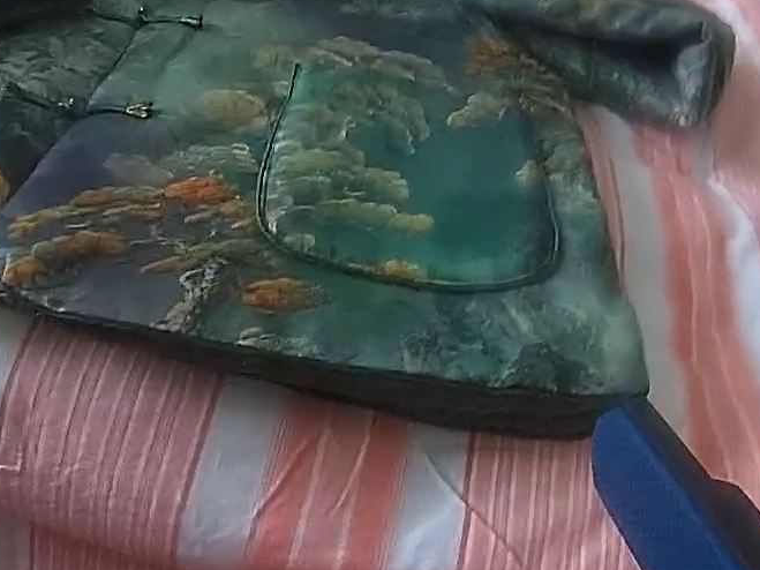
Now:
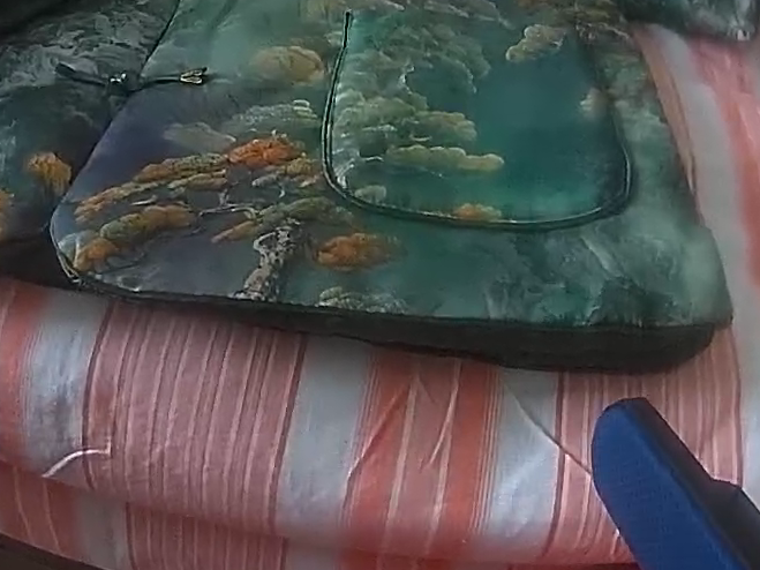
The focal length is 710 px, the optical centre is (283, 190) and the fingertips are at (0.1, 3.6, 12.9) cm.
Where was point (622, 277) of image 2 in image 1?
[540, 343]
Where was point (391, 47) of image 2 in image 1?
[334, 102]
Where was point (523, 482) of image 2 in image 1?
[427, 536]
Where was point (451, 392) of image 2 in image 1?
[361, 442]
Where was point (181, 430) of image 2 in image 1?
[91, 455]
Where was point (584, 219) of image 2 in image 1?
[507, 285]
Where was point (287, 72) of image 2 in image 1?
[229, 115]
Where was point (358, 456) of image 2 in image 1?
[264, 496]
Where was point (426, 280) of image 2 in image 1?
[345, 330]
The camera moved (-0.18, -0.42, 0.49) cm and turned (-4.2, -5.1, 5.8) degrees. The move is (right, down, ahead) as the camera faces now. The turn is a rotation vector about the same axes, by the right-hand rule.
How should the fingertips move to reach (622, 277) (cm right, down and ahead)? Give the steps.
Match in image 1: (540, 343)
Lens distortion: large, but it mostly cancels out here
With the camera's turn undone = (540, 343) rotated by (4.2, 5.1, -5.8) degrees = (623, 264)
Shift in y = 264 − 277 = -13 px
Pixels from centre = 264 − 190 = 74 px
Depth = (focal length × move down − pixels from centre × move ahead) / shift = (710 × (-0.42) − 74 × 0.49) / (-13) = (-298.2 − 36.26) / (-13) = -334.46 / (-13) = 25.7 cm
Right of the camera ≈ 13.4 cm
Down from the camera ≈ 3.4 cm
From the fingertips = (right, down, depth) − fingertips = (13.4, 3.4, 25.7) − (0.1, 3.6, 12.9) = (13.3, -0.2, 12.8) cm
Would the fingertips close on that exact spot? no
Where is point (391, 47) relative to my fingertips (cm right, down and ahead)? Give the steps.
Match in image 1: (334, 102)
Lens distortion: small
With the camera's turn undone = (334, 102) rotated by (4.2, 5.1, -5.8) degrees = (387, 39)
Shift in y = 39 − 47 = -8 px, too small to triangulate
Depth ≈ 36.1 cm
Right of the camera ≈ 5.6 cm
Down from the camera ≈ -7.4 cm
From the fingertips = (right, down, depth) − fingertips = (5.6, -7.4, 36.1) − (0.1, 3.6, 12.9) = (5.5, -11.0, 23.2) cm
Would the fingertips close on that exact spot? no
